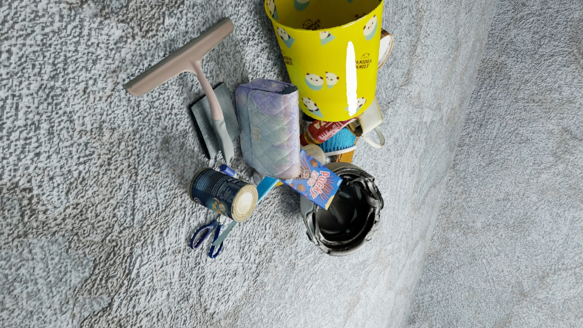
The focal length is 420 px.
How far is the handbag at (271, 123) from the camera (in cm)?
83.8
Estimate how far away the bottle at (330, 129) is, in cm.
102.0
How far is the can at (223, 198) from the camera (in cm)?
79.4
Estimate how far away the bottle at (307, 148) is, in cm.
98.4
